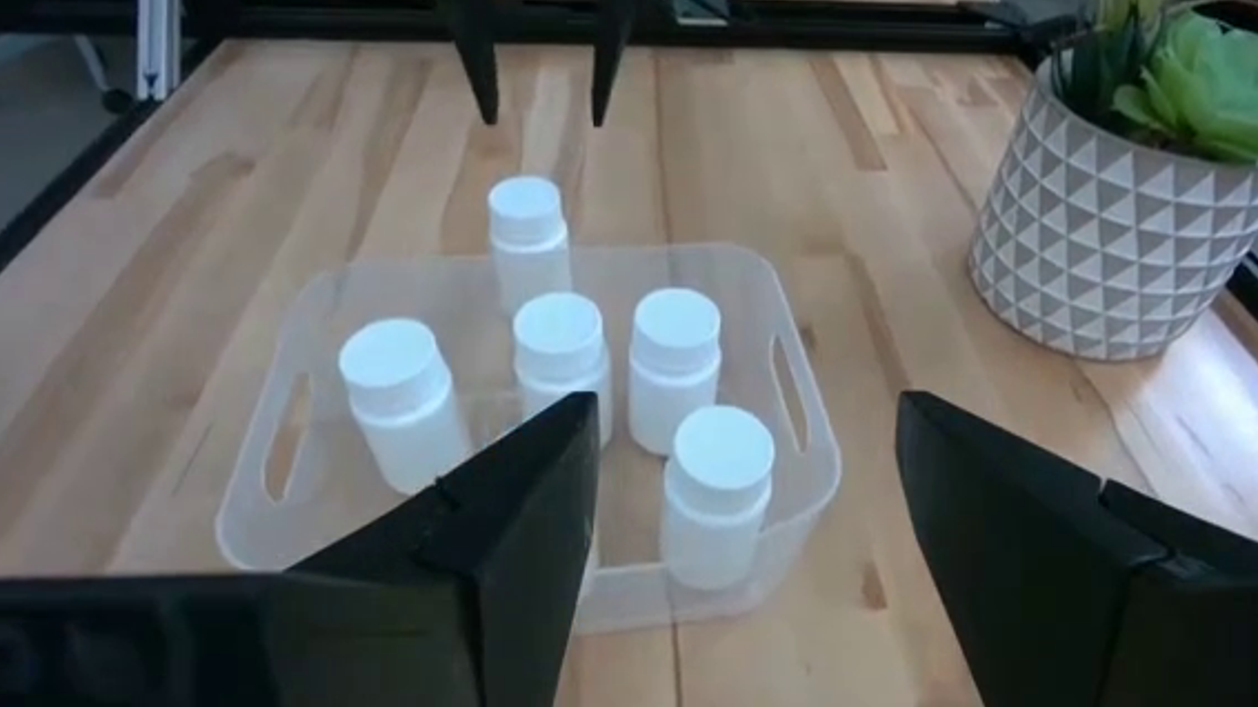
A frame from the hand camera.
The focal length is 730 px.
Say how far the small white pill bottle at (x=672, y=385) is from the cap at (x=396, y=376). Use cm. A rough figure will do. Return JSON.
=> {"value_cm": 11}
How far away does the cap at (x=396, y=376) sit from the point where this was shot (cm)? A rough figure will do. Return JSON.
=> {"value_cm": 27}
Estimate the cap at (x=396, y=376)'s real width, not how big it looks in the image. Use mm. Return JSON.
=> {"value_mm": 35}
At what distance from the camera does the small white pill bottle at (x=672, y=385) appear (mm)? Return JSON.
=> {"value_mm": 296}
